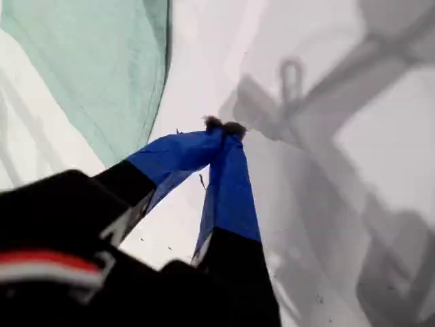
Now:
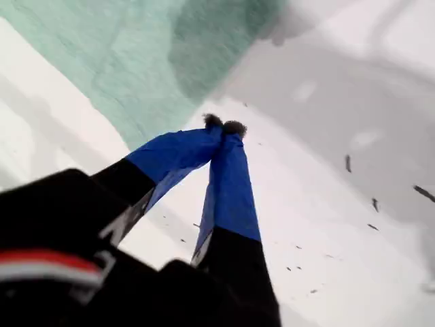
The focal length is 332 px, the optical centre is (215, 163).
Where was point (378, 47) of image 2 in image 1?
[203, 51]
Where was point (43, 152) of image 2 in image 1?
[32, 170]
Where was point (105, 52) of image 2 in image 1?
[60, 73]
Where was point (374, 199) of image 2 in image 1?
hidden
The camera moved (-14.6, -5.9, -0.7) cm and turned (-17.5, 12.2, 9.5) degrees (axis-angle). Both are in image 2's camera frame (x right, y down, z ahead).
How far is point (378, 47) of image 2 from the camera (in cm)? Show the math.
Same point in image 1: (203, 51)
Lens distortion: small
With the camera's turn undone = (203, 51) rotated by (17.5, -12.2, -9.5) degrees = (89, -76)
Shift in x = 89 - 378 = -289 px
Pixels from centre = 89 - 215 = -126 px
Depth = (focal length * move right - pixels from centre * move ahead) / shift = (332 * (-14.6) - (-126) * (-0.7)) / (-289) = (-4847.2 - 88.2) / (-289) = -4935.4 / (-289) = 17.1 cm
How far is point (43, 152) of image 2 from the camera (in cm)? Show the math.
Same point in image 1: (32, 170)
Lens distortion: small
With the camera's turn undone = (32, 170) rotated by (17.5, -12.2, -9.5) degrees = (-86, 102)
Shift in x = -86 - 43 = -129 px
Pixels from centre = -86 - 215 = -301 px
Depth = (focal length * move right - pixels from centre * move ahead) / shift = (332 * (-14.6) - (-301) * (-0.7)) / (-129) = (-4847.2 - 210.7) / (-129) = -5057.9 / (-129) = 39.2 cm
